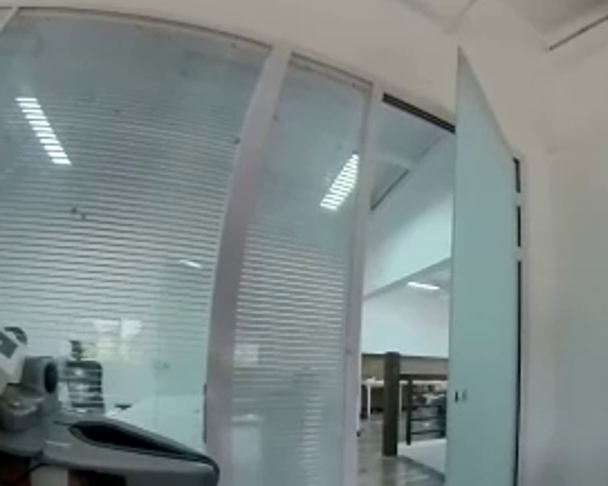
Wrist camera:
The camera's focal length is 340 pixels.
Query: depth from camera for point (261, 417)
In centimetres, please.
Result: roughly 101.1 cm
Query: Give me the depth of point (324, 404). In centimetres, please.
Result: roughly 106.1 cm
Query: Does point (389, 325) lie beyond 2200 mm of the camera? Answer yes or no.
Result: no
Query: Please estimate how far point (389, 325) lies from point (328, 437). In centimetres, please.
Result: roughly 46.4 cm
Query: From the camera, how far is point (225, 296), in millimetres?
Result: roughly 1096 mm
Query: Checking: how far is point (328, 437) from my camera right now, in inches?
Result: roughly 40.4 in
